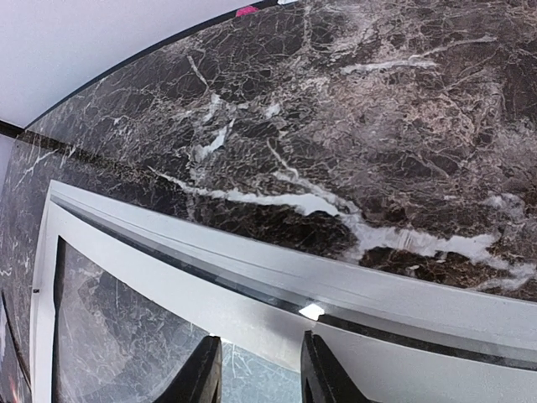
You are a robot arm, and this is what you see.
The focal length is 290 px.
Query: how far left right up down to get on the pane near (x=122, y=348)
(1) right: 99 mm, then up: 79 mm (2) right: 99 mm, then down: 79 mm (3) left: 99 mm, then up: 79 mm (4) left: 99 mm, then down: 79 mm
Result: (4)
Query: What is the projected distance from the fingertips to the pane near (x=122, y=348) along the approach direction?
(1) 30 mm (2) 46 mm (3) 71 mm (4) 20 mm
Result: (2)
